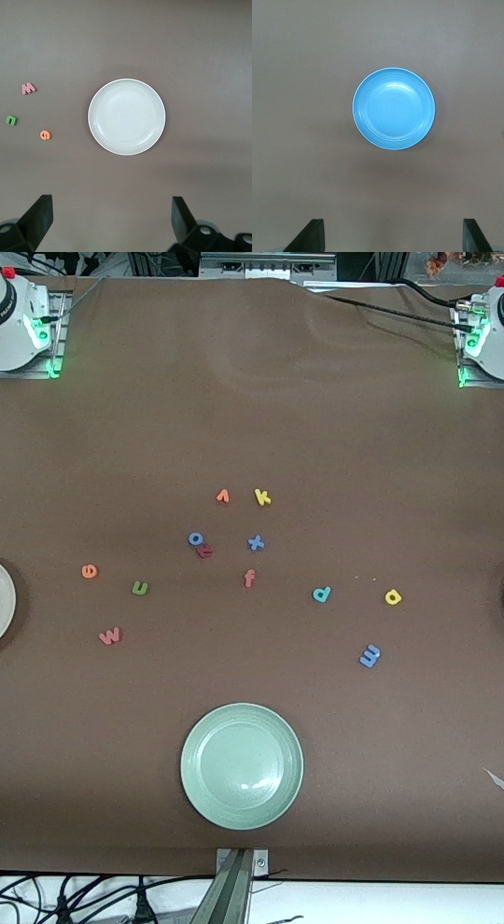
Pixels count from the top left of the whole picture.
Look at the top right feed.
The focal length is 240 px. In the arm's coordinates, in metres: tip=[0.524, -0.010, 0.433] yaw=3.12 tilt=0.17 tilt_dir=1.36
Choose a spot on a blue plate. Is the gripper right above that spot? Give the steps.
Blue plate: at (393, 108)
Where the gripper would land: (410, 116)
Error right in the picture ≈ -0.040 m
Error up in the picture ≈ 0.020 m
Picture right, in the arm's axes = (cos(yaw), sin(yaw)) = (cos(3.12), sin(3.12)) = (-1.000, 0.022)
Picture up, in the arm's axes = (-sin(yaw), cos(yaw)) = (-0.022, -1.000)
Move = error right × picture right + error up × picture up = -0.040 × (-1.000, 0.022) + 0.020 × (-0.022, -1.000) = (0.040, -0.021) m
Goal = tip + move = (0.524, -0.010) + (0.040, -0.021) = (0.564, -0.031) m
Distance to move = √(0.040² + (-0.021)²) = 0.045 m
Lined up (within 0.02 m)? 0.045 ≥ 0.02, so no
